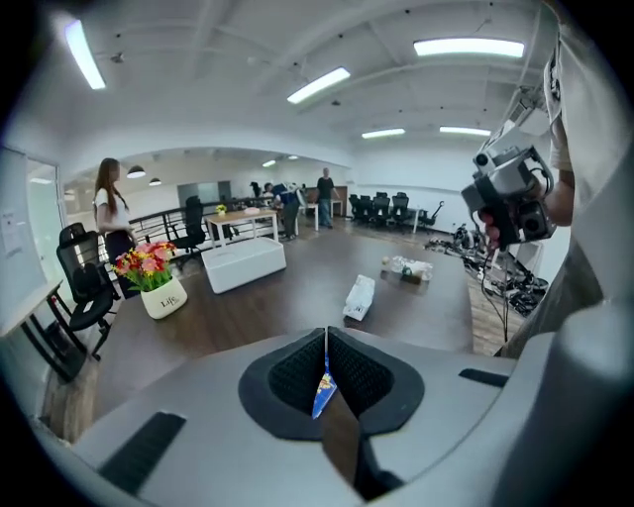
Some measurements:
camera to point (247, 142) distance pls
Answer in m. 2.731 m
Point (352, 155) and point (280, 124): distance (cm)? 309.9 cm
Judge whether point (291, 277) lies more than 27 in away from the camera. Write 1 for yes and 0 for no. 0
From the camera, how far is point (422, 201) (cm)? 431.0 cm
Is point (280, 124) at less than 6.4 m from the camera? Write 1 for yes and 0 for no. 1
